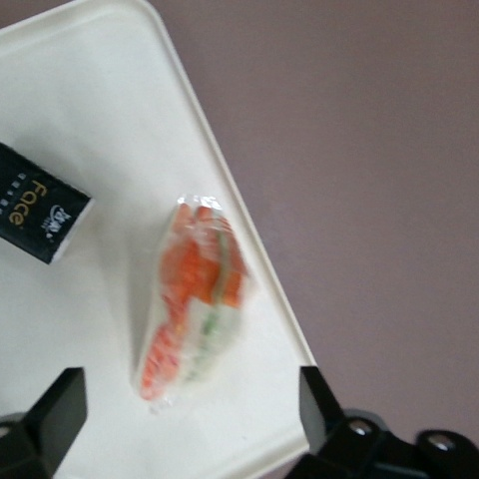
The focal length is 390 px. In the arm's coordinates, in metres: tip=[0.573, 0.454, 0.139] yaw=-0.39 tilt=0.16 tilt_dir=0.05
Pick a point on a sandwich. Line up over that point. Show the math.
Sandwich: pixel (195, 298)
Spot straight below the gripper: (188, 331)
Error right in the picture ~ 0.004 m
Error up in the picture ~ 0.020 m
Picture right, in the arm's axes = (cos(yaw), sin(yaw)) = (cos(-0.39), sin(-0.39)) = (0.925, -0.380)
Picture up, in the arm's axes = (-sin(yaw), cos(yaw)) = (0.380, 0.925)
Move = error right * picture right + error up * picture up = 0.004 * (0.925, -0.380) + 0.020 * (0.380, 0.925) = (0.011, 0.017) m
New position = tip + move = (0.573, 0.454) + (0.011, 0.017) = (0.584, 0.471) m
Length of the move = sqrt(0.011**2 + 0.017**2) = 0.02025 m
Lined up to begin with (within 0.02 m)? 0.02025 >= 0.02, so no
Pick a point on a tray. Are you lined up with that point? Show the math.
Tray: pixel (95, 131)
Spot straight below the gripper: (188, 331)
Error right in the picture ~ -0.060 m
Error up in the picture ~ 0.128 m
Picture right, in the arm's axes = (cos(yaw), sin(yaw)) = (cos(-0.39), sin(-0.39)) = (0.925, -0.380)
Picture up, in the arm's axes = (-sin(yaw), cos(yaw)) = (0.380, 0.925)
Move = error right * picture right + error up * picture up = -0.060 * (0.925, -0.380) + 0.128 * (0.380, 0.925) = (-0.007, 0.141) m
New position = tip + move = (0.573, 0.454) + (-0.007, 0.141) = (0.566, 0.595) m
Length of the move = sqrt((-0.007)**2 + 0.141**2) = 0.141 m
Lined up (within 0.02 m)? 0.141 >= 0.02, so no
